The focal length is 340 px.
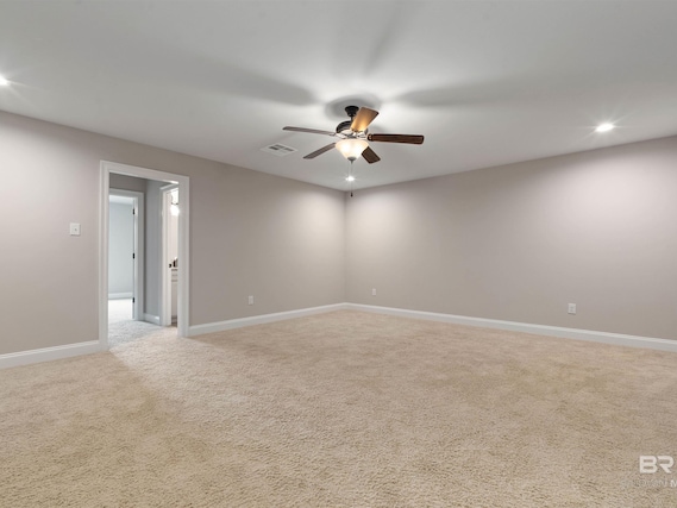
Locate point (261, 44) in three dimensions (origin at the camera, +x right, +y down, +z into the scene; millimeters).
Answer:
(-500, -1354, 2181)

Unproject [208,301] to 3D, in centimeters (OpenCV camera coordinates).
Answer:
(-183, 67, 474)

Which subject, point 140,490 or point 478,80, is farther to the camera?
point 478,80

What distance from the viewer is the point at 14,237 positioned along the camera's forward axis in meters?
3.27

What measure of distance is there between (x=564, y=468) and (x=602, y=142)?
3.86 meters

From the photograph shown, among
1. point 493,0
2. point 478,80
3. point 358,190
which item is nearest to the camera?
point 493,0

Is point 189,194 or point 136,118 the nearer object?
point 136,118

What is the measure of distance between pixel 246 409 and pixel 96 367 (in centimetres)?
191

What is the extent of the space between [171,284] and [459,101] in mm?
4860

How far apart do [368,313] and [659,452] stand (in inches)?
183

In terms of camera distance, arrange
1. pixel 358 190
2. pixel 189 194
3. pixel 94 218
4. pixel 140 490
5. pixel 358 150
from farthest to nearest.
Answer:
pixel 358 190, pixel 189 194, pixel 94 218, pixel 358 150, pixel 140 490

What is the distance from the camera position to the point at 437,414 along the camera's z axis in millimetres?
2245

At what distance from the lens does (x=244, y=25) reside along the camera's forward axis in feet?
6.58

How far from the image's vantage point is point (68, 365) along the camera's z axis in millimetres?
3251

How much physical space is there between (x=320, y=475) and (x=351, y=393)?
3.29 ft

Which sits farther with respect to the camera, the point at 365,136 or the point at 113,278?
the point at 113,278

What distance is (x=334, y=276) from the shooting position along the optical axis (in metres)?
6.69

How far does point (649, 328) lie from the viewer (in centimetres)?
391

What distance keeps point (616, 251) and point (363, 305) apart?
395cm

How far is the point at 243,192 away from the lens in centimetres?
519

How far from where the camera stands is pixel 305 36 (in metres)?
2.10

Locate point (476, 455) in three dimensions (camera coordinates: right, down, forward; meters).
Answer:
(0.73, 1.06, 1.78)

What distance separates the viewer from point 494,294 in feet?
16.6
